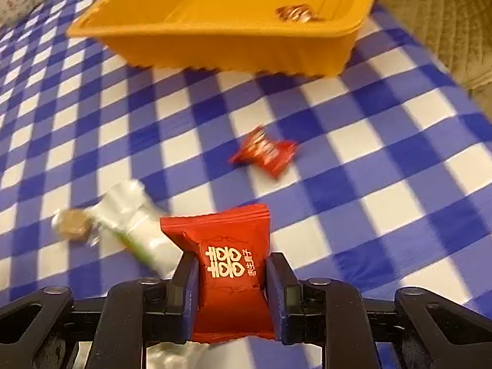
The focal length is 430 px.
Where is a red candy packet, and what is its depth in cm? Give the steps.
Pixel: (228, 243)
Edges: (214, 214), (231, 339)
Span in pixels = sqrt((231 - 214)^2 + (339 - 214)^2) = 126 px
Physical span: about 4.4 cm
Depth = focal length * physical span / span in pixels = 430 * 4.4 / 126 = 15.0 cm
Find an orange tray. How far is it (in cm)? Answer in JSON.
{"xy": [200, 1], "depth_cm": 45.9}
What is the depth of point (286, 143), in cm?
26.8
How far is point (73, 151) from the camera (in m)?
0.361
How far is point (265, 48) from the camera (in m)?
0.302
